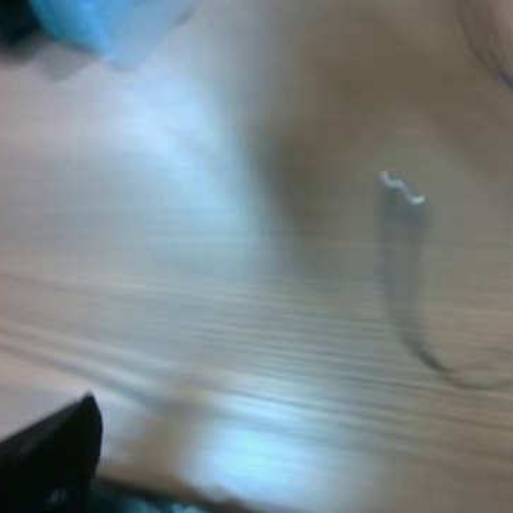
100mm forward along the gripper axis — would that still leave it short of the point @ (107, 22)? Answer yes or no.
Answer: Yes.
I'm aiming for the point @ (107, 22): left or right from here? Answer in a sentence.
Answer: The answer is left.
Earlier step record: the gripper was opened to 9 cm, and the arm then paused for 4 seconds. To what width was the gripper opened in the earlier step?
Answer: 9 cm
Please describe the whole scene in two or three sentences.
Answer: A brownish surface with wood-like grain fills most of the view and reflects patches of bluish-white light. A thin, dark, blurred strand curves across the right side near a small pale object, and part of a light blue object is visible at the upper left. A dark shape, possibly part of the gripper, enters from the lower left corner.
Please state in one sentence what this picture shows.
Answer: The picture shows a blurred close view of a light brown, wood-grained surface with a thin dark strand and a small whitish piece on it.
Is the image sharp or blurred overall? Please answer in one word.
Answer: Blurred
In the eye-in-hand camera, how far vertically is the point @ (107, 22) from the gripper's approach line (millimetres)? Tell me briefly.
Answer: Roughly 82mm up.
